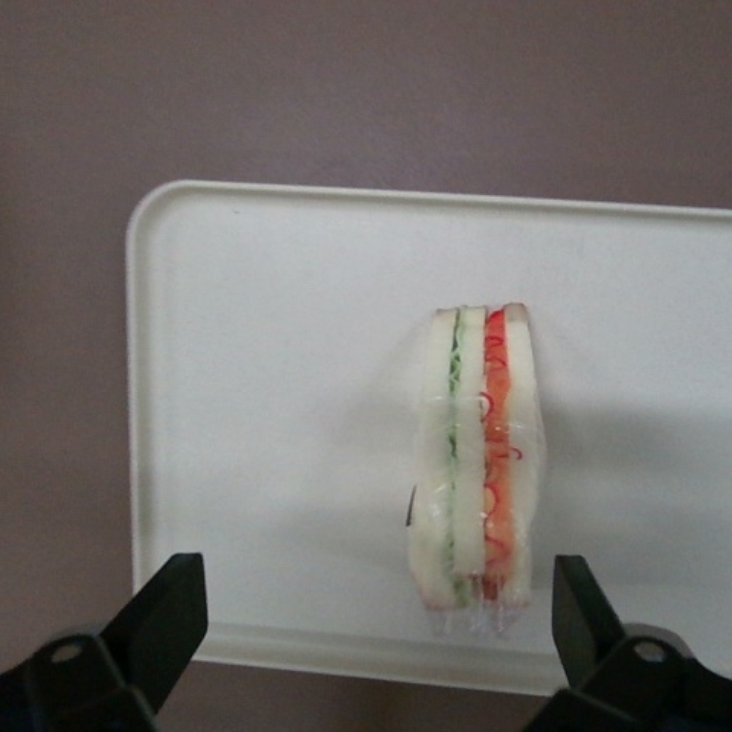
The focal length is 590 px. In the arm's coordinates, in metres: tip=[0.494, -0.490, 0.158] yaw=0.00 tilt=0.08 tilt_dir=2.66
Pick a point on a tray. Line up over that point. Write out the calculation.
Tray: at (241, 382)
Spot straight below the gripper: (412, 474)
Error right in the image ≈ -0.097 m
Error up in the image ≈ 0.030 m
Image right, in the arm's axes = (cos(yaw), sin(yaw)) = (cos(0.00), sin(0.00)) = (1.000, 0.000)
Image up, in the arm's axes = (-sin(yaw), cos(yaw)) = (0.000, 1.000)
Move = error right * image right + error up * image up = -0.097 * (1.000, 0.000) + 0.030 * (0.000, 1.000) = (-0.097, 0.030) m
New position = tip + move = (0.494, -0.490) + (-0.097, 0.030) = (0.397, -0.460) m
Distance to move = sqrt((-0.097)^2 + 0.030^2) = 0.102 m
Lined up before moving (within 0.02 m)? 0.102 >= 0.02, so no
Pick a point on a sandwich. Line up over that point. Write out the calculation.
Sandwich: at (476, 470)
Spot straight below the gripper: (412, 474)
Error right in the image ≈ 0.026 m
Error up in the image ≈ 0.004 m
Image right, in the arm's axes = (cos(yaw), sin(yaw)) = (cos(0.00), sin(0.00)) = (1.000, 0.000)
Image up, in the arm's axes = (-sin(yaw), cos(yaw)) = (0.000, 1.000)
Move = error right * image right + error up * image up = 0.026 * (1.000, 0.000) + 0.004 * (0.000, 1.000) = (0.026, 0.004) m
New position = tip + move = (0.494, -0.490) + (0.026, 0.004) = (0.520, -0.486) m
Distance to move = sqrt(0.026^2 + 0.004^2) = 0.026 m
Lined up before moving (within 0.02 m)? 0.026 >= 0.02, so no
